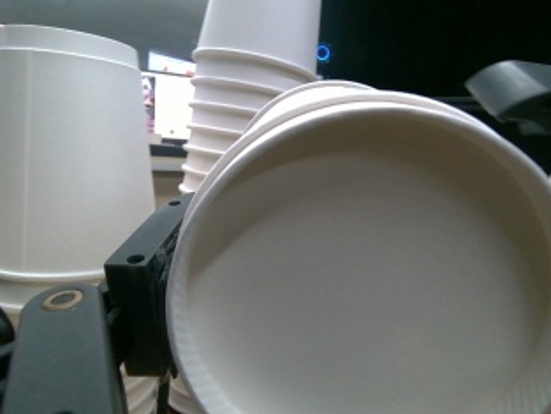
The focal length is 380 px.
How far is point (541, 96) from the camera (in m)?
0.082
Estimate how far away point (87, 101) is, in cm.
17.1
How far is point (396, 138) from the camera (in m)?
0.067
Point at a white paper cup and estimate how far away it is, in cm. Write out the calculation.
Location: (266, 27)
Opposite edges: (202, 25), (318, 36)
Size in pixels = √((318 − 202)² + (36 − 25)²) = 117 px
Actual size ≈ 7.5 cm
Depth = focal length × actual size / size in pixels = 380 × 7.5 / 117 = 24.4 cm
